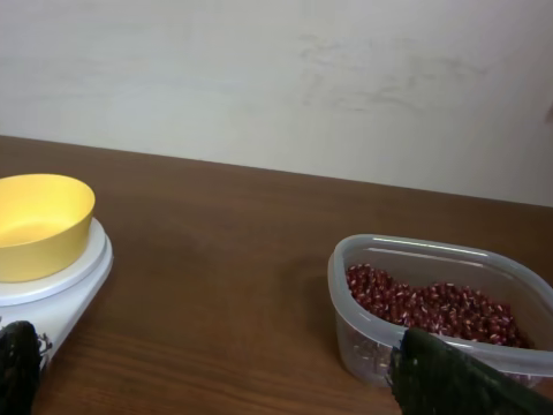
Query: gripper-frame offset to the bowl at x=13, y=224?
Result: left 20.3 centimetres, then down 9.3 centimetres, then forward 24.6 centimetres
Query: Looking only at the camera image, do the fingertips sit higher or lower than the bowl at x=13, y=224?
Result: lower
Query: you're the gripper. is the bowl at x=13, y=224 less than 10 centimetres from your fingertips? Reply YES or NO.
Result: NO
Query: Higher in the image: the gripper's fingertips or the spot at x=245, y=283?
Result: the spot at x=245, y=283
